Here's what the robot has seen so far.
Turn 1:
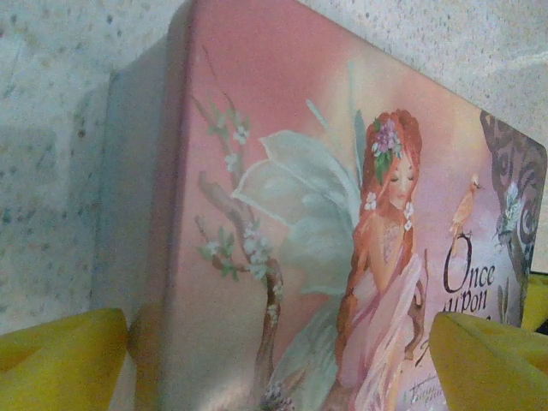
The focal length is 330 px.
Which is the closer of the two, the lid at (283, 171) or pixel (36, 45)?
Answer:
The lid at (283, 171)
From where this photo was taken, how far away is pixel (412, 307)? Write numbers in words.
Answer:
One hundred twenty-six millimetres
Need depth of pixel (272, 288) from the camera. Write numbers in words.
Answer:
Eighty-two millimetres
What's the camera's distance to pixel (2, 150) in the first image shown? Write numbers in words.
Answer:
One hundred thirteen millimetres
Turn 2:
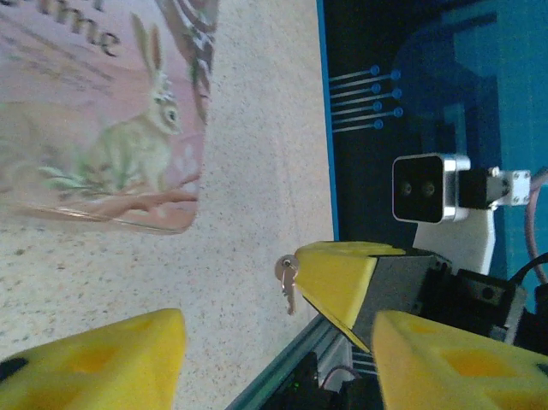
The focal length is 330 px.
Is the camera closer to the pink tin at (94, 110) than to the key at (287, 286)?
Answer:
Yes
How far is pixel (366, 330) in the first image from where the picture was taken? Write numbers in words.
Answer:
One hundred nine millimetres
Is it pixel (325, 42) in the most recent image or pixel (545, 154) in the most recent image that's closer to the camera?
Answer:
Pixel (545, 154) in the most recent image
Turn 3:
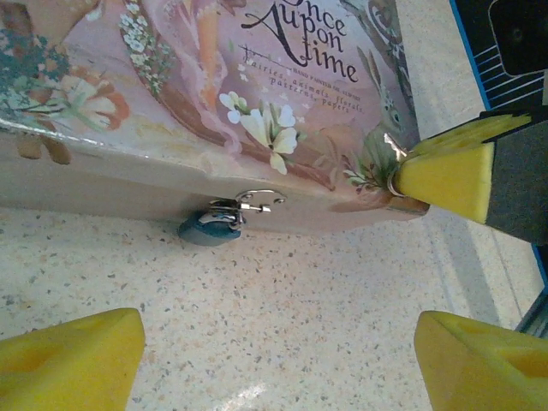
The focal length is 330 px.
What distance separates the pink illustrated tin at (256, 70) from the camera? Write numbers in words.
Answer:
One hundred thirty-six millimetres
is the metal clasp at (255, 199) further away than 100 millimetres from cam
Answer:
Yes
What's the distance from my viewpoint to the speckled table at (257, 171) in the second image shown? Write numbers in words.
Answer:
Four hundred eleven millimetres
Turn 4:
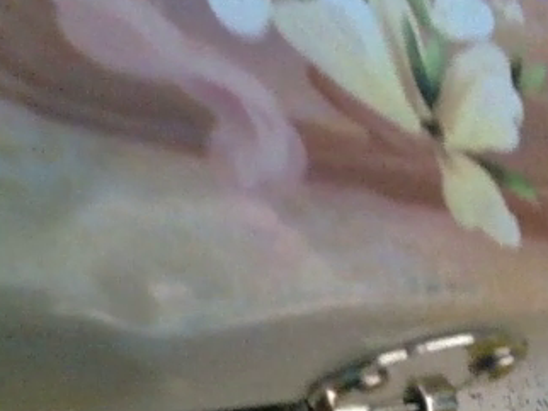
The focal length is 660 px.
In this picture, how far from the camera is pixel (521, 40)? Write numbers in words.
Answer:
Sixty-eight millimetres
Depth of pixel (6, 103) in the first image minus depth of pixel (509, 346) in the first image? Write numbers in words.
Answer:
Forty-three millimetres
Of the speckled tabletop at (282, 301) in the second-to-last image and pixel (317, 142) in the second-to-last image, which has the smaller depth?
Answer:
Pixel (317, 142) in the second-to-last image
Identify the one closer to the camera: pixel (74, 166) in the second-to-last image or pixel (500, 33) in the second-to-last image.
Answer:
Pixel (74, 166) in the second-to-last image
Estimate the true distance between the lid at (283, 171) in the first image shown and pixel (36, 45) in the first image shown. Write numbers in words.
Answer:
One hundred four millimetres
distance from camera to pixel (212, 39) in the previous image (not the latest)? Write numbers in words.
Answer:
One hundred twenty-four millimetres
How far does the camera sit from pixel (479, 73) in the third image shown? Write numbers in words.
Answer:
Six hundred fifty-five millimetres
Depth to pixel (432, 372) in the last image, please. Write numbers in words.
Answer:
Fifty-nine millimetres
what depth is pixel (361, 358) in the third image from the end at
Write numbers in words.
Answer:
Seven hundred four millimetres
